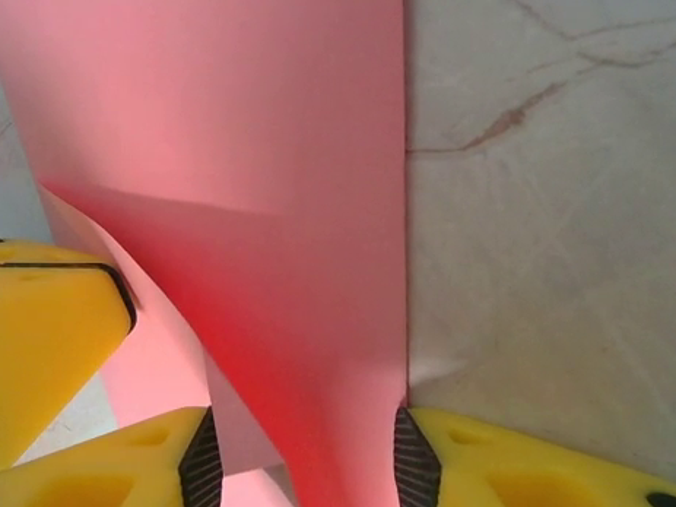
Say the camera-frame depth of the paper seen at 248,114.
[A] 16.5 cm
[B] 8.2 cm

[B]

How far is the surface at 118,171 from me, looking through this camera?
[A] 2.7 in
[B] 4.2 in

[B]

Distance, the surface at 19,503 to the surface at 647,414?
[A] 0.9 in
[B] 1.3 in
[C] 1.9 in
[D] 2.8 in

[D]

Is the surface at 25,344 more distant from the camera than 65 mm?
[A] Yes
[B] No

[A]

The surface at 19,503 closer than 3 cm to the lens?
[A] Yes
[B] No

[B]

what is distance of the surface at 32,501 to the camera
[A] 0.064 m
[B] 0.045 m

[A]

